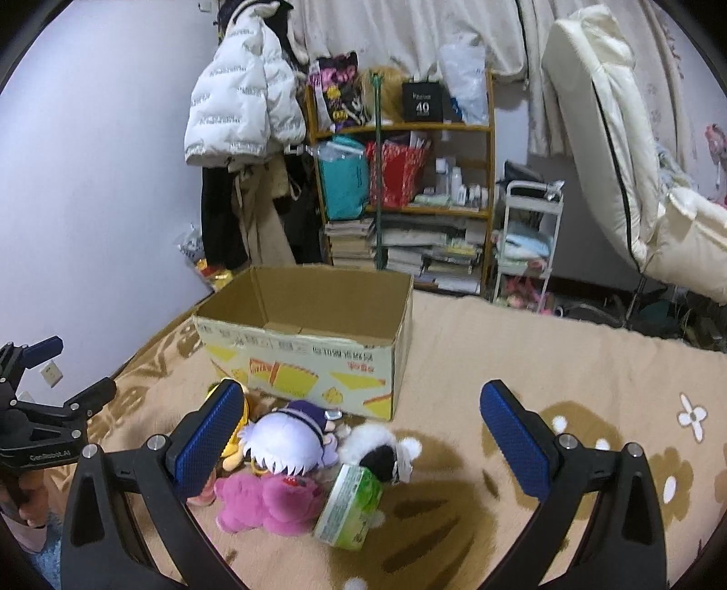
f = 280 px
* **camera-to-black-and-white plush near 381,449 distance:** 0.231 meters
* **spatial distance the surface at 238,225 to the green tissue pack near 350,508:** 1.151 meters
* **nearer the camera, the open cardboard box near 314,358 or the cluttered wooden shelf near 400,181:** the open cardboard box
* **the green tissue pack near 350,508 depth:** 0.177 meters
